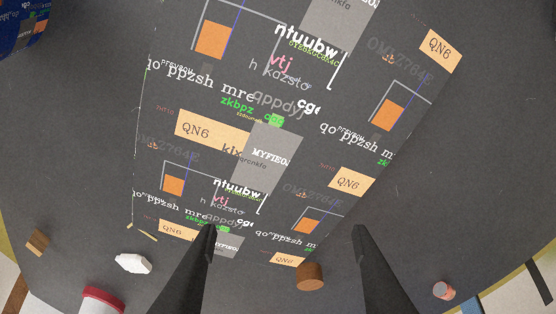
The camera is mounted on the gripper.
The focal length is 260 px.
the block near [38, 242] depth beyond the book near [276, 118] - 9.8 cm
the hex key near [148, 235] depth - 22.8 cm
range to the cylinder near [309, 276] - 24.2 cm
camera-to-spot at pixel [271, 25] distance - 11.2 cm
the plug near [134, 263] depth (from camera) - 24.6 cm
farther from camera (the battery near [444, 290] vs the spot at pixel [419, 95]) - the battery near [444, 290]
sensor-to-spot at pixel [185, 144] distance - 15.1 cm
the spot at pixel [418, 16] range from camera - 11.8 cm
